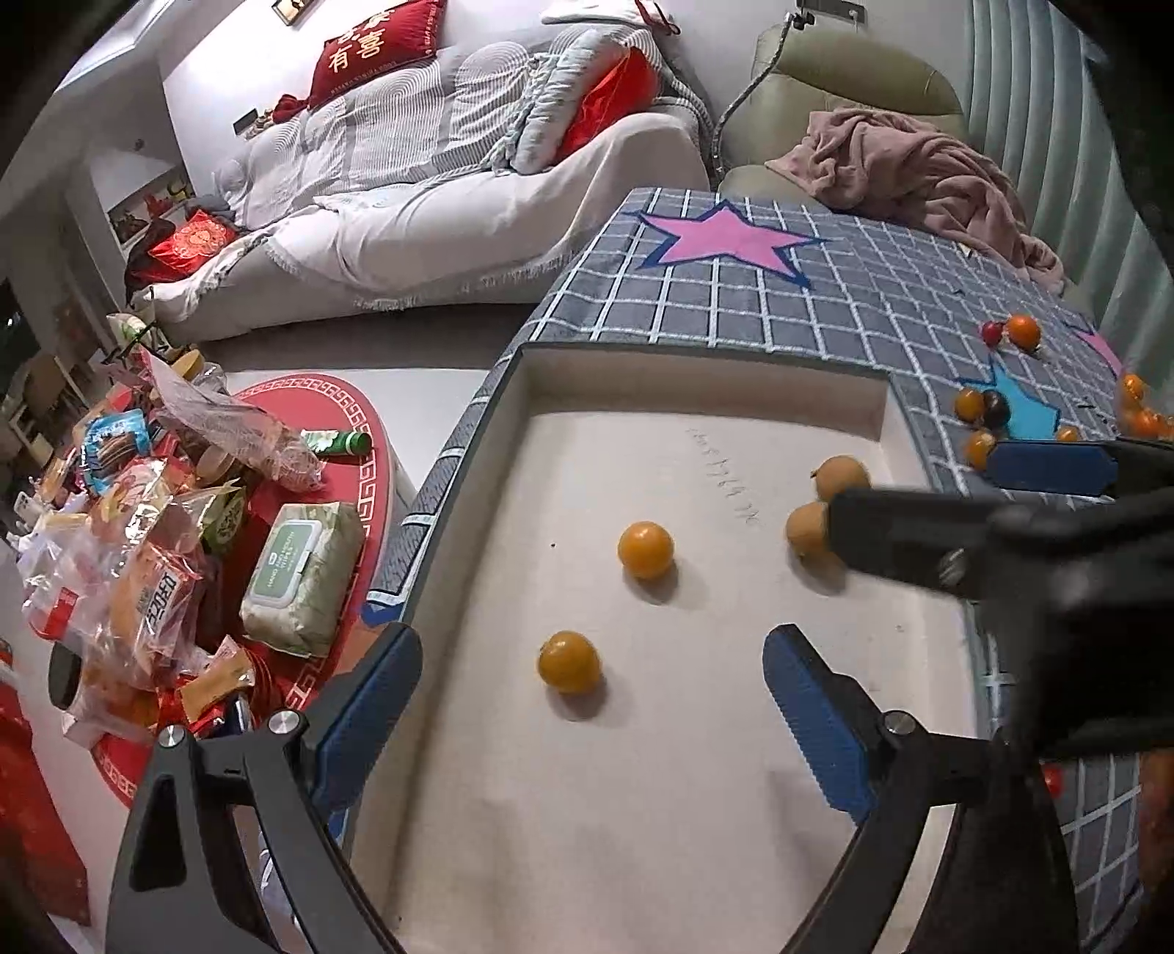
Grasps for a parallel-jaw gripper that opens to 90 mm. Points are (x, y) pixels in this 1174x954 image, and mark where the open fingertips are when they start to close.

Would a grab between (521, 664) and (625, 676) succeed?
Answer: Yes

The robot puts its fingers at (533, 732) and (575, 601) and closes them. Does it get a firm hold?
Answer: Yes

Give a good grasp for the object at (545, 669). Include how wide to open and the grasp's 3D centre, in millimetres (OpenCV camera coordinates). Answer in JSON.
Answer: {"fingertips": [[516, 694], [625, 646]], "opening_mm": 44, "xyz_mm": [-8, 61, 155]}

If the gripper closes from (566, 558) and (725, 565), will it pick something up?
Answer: Yes

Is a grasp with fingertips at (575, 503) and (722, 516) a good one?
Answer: No

